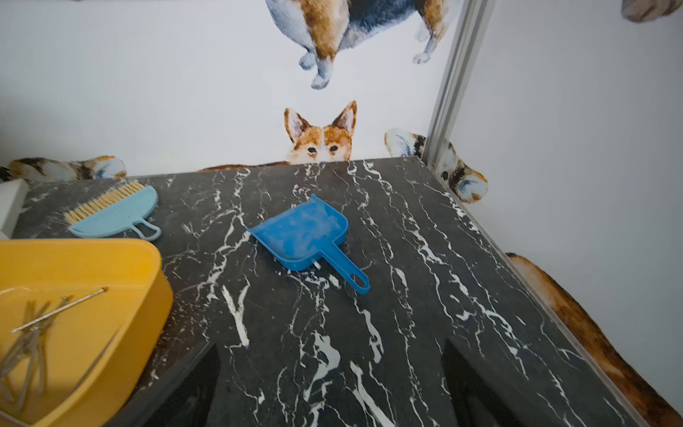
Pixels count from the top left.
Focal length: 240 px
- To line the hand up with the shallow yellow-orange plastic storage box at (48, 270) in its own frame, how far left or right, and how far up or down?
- left: 328 mm / down: 88 mm
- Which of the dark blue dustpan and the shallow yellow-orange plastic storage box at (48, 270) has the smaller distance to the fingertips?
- closer: the dark blue dustpan
